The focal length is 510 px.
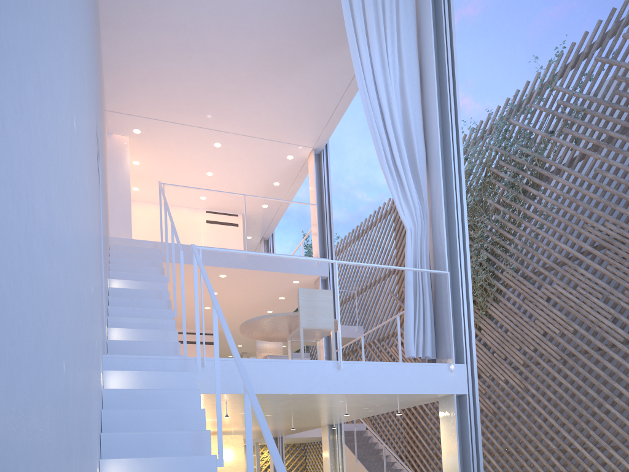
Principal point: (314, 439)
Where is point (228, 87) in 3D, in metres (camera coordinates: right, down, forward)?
(-0.65, -2.64, 3.79)

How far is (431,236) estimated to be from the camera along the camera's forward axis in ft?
9.41

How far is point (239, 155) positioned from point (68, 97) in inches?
163

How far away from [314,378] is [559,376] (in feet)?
8.76

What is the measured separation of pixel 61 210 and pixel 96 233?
1257mm

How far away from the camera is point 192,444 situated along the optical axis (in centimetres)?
179

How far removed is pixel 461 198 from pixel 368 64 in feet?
2.89

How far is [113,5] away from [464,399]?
3.18 meters

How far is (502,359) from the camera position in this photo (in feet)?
15.4

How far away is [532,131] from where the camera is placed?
14.3 feet

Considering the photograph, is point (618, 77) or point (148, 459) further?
point (618, 77)

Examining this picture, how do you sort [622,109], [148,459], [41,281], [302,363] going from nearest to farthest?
[41,281], [148,459], [302,363], [622,109]

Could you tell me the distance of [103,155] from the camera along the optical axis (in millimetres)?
3048

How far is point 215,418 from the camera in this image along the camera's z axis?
136 inches

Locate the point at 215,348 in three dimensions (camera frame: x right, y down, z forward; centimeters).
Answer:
(-34, -31, 174)

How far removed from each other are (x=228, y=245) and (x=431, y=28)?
323 cm

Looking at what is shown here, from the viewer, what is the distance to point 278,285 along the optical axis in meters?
4.70

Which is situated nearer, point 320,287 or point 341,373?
point 341,373

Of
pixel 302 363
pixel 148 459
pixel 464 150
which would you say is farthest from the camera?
pixel 464 150

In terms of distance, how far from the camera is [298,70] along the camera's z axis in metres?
3.66

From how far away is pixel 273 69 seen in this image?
11.9 ft

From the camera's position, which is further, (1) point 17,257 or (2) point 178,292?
(2) point 178,292

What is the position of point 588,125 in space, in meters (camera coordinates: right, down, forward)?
(2.11, -2.41, 3.89)
